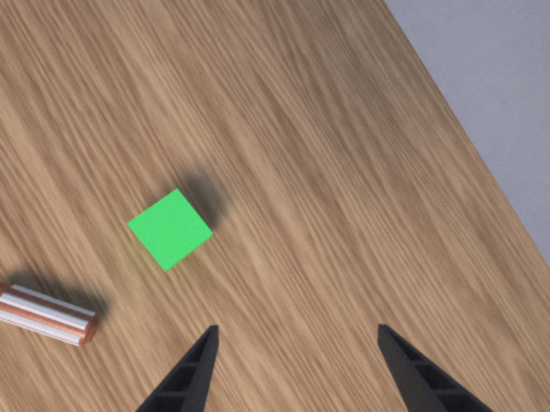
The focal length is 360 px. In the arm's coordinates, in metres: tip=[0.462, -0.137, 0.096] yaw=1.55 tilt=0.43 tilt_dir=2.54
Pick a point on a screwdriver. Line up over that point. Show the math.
Screwdriver: pixel (46, 315)
Going straight down, the gripper lands at: (238, 303)
Error right in the image ≈ -0.122 m
Error up in the image ≈ -0.002 m
Image right, in the arm's axes = (cos(yaw), sin(yaw)) = (cos(1.55), sin(1.55)) = (0.021, 1.000)
Image up, in the arm's axes = (-sin(yaw), cos(yaw)) = (-1.000, 0.021)
Move = error right × image right + error up × image up = -0.122 × (0.021, 1.000) + (-0.002) × (-1.000, 0.021) = (-0.001, -0.122) m
New position = tip + move = (0.462, -0.137) + (-0.001, -0.122) = (0.461, -0.259) m
Distance to move = √((-0.001)² + (-0.122)²) = 0.122 m
Lined up already (within 0.02 m)? 0.122 ≥ 0.02, so no
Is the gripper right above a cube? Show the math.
Cube: pixel (170, 229)
Going straight down, the gripper lands at: (238, 303)
Error right in the image ≈ -0.051 m
Error up in the image ≈ 0.051 m
Image right, in the arm's axes = (cos(yaw), sin(yaw)) = (cos(1.55), sin(1.55)) = (0.021, 1.000)
Image up, in the arm's axes = (-sin(yaw), cos(yaw)) = (-1.000, 0.021)
Move = error right × image right + error up × image up = -0.051 × (0.021, 1.000) + 0.051 × (-1.000, 0.021) = (-0.052, -0.050) m
New position = tip + move = (0.462, -0.137) + (-0.052, -0.050) = (0.410, -0.187) m
Distance to move = √((-0.052)² + (-0.050)²) = 0.072 m
Lined up (within 0.02 m)? 0.072 ≥ 0.02, so no
